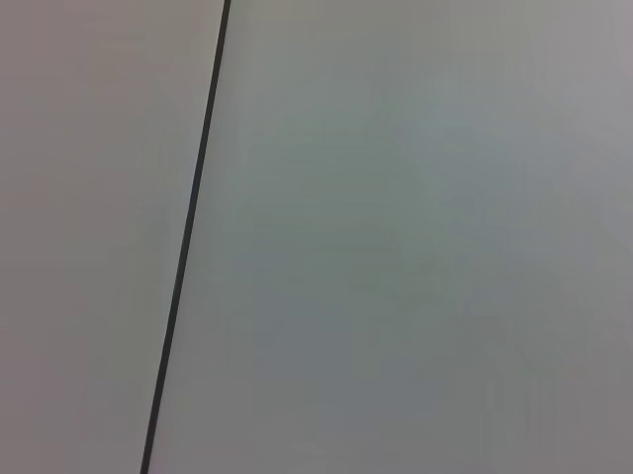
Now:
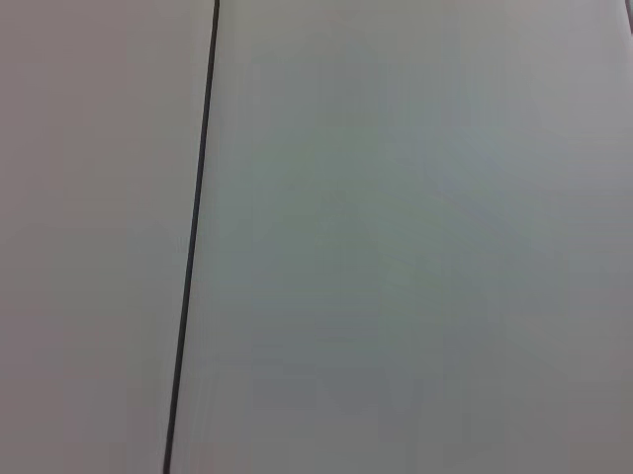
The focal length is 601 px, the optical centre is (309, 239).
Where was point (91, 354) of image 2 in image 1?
[82, 245]
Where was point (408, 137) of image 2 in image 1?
[465, 32]
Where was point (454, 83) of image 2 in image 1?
out of view
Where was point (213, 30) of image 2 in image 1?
out of view
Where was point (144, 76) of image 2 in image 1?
out of view
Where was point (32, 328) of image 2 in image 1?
[14, 209]
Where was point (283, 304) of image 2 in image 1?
[304, 212]
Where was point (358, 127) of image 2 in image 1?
[406, 17]
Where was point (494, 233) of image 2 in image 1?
[556, 148]
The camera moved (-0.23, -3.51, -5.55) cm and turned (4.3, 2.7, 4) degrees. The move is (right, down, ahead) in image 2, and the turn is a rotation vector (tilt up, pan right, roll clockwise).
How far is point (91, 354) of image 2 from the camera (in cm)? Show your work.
Same point in image 1: (82, 245)
Lens distortion: small
Corrected for the turn = (82, 245) rotated by (-4.3, -2.7, -4) degrees = (50, 308)
Parallax in y = 308 - 354 = -46 px
Pixels from centre = 308 - 239 = 69 px
Depth = (focal length * move down - pixels from centre * move ahead) / parallax = (601 * (-3.51) - 69 * (-5.55)) / (-46) = (-2109.51 - (-382.95)) / (-46) = -1726.56 / (-46) = 37.5 cm
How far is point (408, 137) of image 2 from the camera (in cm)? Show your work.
Same point in image 1: (465, 32)
Lens distortion: small
Corrected for the turn = (465, 32) rotated by (-4.3, -2.7, -4) degrees = (419, 74)
Parallax in y = 74 - 137 = -63 px
Pixels from centre = 74 - 239 = -165 px
Depth = (focal length * move down - pixels from centre * move ahead) / parallax = (601 * (-3.51) - (-165) * (-5.55)) / (-63) = (-2109.51 - 915.75) / (-63) = -3025.26 / (-63) = 48.0 cm
